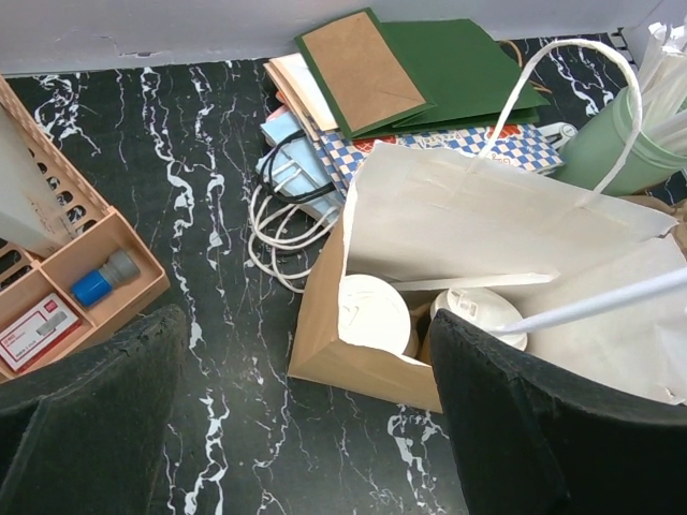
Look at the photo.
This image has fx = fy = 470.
**Does point column 272, row 23 or point column 290, row 429 sit farther from the camera? Answer in a sentence.**
Of the two, point column 272, row 23 and point column 290, row 429, the farther is point column 272, row 23.

**Does point column 607, row 267 or point column 511, row 131 sit farther from the camera? Answer in a sentence.**
Of the two, point column 607, row 267 and point column 511, row 131, the farther is point column 511, row 131.

**Does point column 491, row 251 or point column 448, row 62 sit farther from the camera? Answer in a sentence.**
Of the two, point column 491, row 251 and point column 448, row 62, the farther is point column 448, row 62.

**Find the depth of point column 608, row 452. In cm, please. Roughly is fine. Answer in a sentence.**
Relative to the camera, point column 608, row 452 sits at a depth of 6 cm.

**Based on this photo, what's the distance between point column 608, row 452 and point column 272, row 23, in cm? Roughly is fine. Answer in a sentence.**
The actual distance between point column 608, row 452 and point column 272, row 23 is close to 64 cm.

